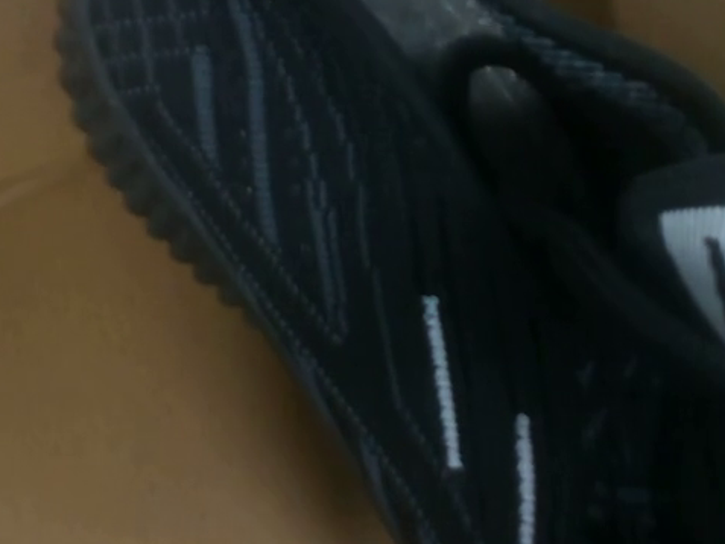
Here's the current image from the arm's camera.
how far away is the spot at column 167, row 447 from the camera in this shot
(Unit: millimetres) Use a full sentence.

In this image, the depth of the spot at column 167, row 447 is roughly 253 mm.

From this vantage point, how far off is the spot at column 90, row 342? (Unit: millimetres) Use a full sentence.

In camera coordinates, the spot at column 90, row 342 has a depth of 263 mm.

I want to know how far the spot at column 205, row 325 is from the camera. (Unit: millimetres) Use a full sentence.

From where the picture was taken, the spot at column 205, row 325 is about 264 mm away.

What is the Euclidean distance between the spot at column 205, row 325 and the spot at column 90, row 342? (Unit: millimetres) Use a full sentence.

The straight-line distance between the spot at column 205, row 325 and the spot at column 90, row 342 is 32 mm.

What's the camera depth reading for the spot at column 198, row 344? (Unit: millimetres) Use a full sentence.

The depth of the spot at column 198, row 344 is 263 mm.

